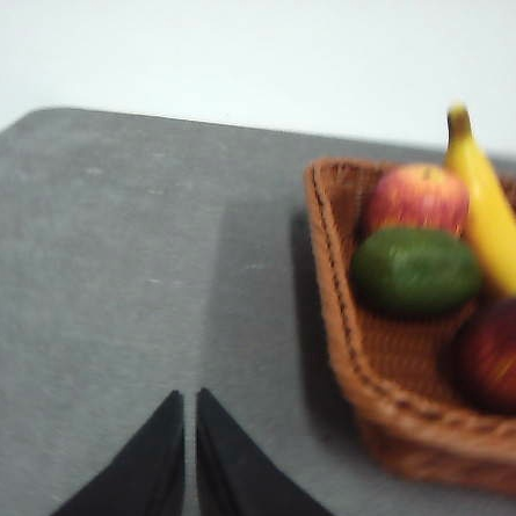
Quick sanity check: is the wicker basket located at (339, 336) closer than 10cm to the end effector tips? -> no
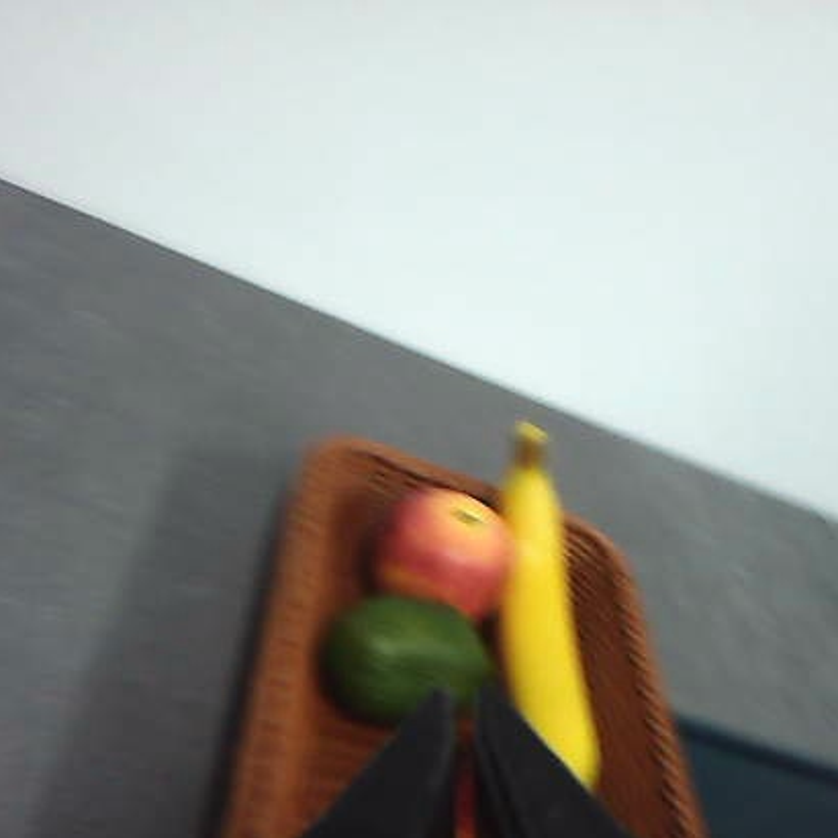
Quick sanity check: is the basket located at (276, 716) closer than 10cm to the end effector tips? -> no
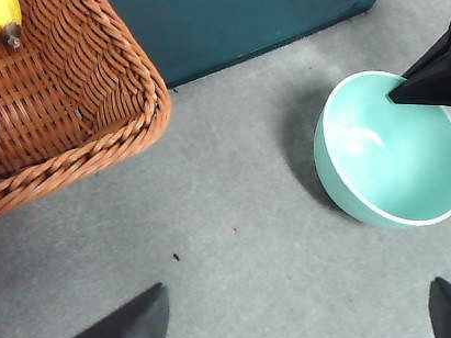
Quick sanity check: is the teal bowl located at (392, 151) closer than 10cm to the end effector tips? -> no
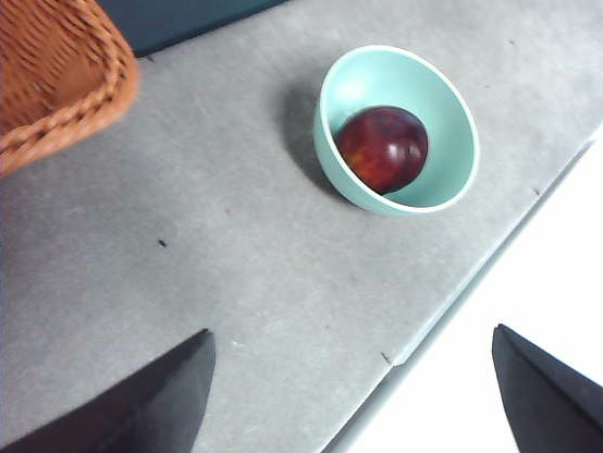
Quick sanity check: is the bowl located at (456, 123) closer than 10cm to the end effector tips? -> no
